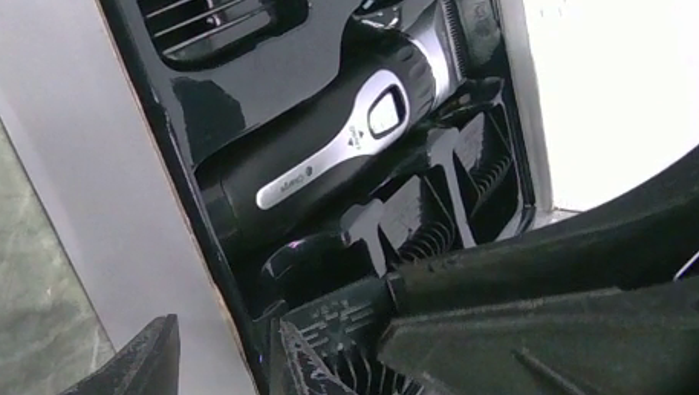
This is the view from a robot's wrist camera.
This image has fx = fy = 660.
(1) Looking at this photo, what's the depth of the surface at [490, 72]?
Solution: 0.302 meters.
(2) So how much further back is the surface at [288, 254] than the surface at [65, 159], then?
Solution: 0.028 meters.
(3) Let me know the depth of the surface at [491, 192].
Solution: 0.292 meters.
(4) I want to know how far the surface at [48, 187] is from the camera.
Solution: 0.171 meters.
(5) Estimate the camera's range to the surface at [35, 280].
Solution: 0.172 meters.
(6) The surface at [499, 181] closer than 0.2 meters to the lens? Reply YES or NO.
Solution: NO.
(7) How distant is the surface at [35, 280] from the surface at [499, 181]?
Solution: 0.199 meters.
